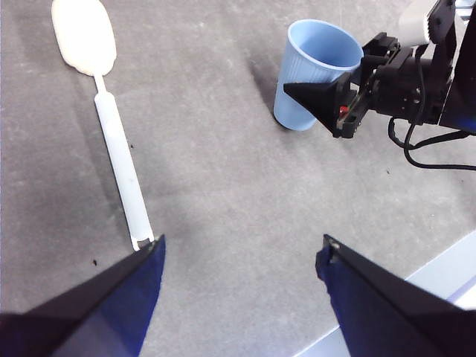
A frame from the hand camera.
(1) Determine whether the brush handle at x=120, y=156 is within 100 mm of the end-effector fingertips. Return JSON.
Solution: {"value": false}
